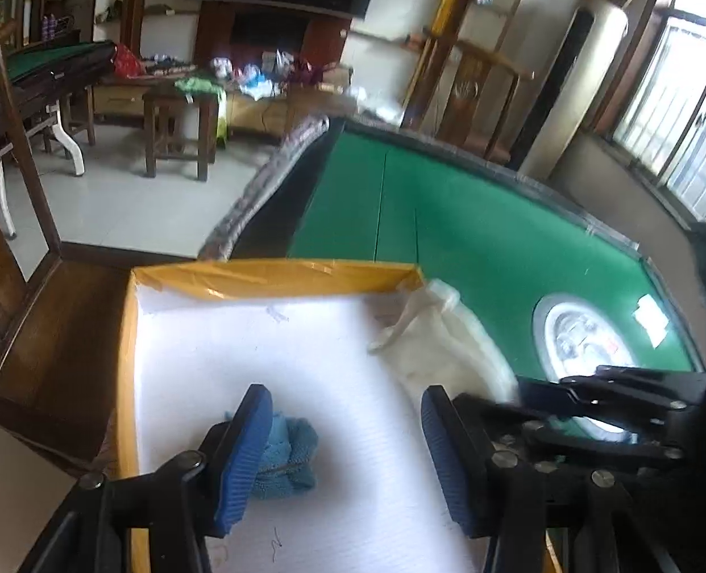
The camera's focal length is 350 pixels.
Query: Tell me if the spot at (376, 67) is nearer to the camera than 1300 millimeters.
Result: nope
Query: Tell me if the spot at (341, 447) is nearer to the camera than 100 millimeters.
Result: nope
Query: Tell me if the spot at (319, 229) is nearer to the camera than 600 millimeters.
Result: yep
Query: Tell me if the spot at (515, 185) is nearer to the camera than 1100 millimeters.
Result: yep
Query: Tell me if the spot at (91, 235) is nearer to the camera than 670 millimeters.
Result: nope
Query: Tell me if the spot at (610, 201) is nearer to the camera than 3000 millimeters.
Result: yep
